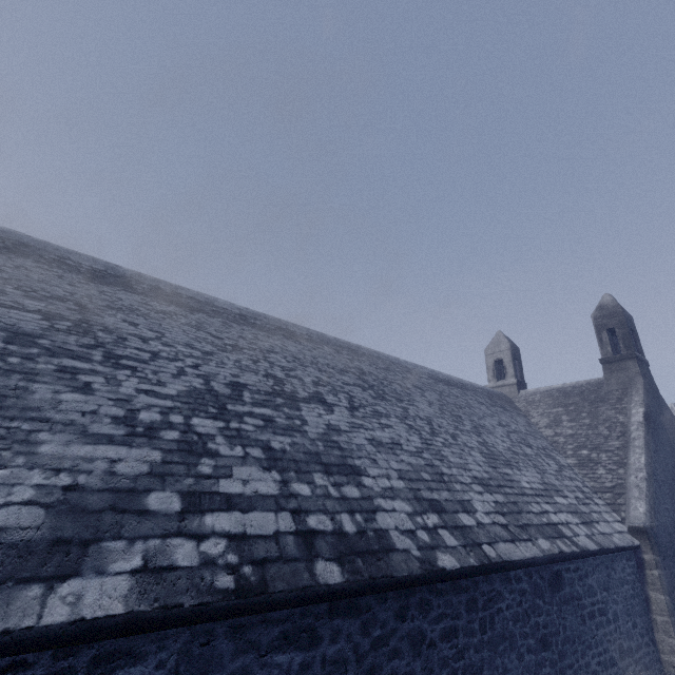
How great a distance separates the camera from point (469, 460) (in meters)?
8.45

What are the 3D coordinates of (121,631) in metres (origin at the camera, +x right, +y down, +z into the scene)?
(-1.65, 2.24, 2.57)

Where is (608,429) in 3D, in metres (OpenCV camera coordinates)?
(10.42, 3.55, 13.00)

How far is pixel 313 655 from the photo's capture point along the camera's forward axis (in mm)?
3504

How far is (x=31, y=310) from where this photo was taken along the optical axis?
19.5ft

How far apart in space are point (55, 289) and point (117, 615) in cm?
698

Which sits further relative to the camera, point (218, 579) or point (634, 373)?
point (634, 373)

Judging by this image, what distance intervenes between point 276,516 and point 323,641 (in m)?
1.32

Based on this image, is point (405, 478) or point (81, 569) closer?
point (81, 569)

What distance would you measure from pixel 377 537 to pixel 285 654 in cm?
169

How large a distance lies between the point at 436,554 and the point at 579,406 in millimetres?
13968

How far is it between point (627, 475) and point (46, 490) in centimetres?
1454

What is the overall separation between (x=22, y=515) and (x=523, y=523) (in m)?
7.92

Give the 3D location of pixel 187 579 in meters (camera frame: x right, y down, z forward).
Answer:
(-1.35, 2.17, 3.02)

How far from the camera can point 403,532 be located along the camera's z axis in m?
4.94

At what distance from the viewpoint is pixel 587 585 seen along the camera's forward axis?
23.1ft

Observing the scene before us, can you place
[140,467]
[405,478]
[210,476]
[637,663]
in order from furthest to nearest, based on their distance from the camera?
1. [637,663]
2. [405,478]
3. [210,476]
4. [140,467]

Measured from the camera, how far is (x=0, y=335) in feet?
16.2

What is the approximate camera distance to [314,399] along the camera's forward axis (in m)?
7.64

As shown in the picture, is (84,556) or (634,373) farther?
(634,373)

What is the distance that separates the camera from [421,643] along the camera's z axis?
430 centimetres

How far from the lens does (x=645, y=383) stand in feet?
46.4

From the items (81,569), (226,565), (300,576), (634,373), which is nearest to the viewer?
(81,569)
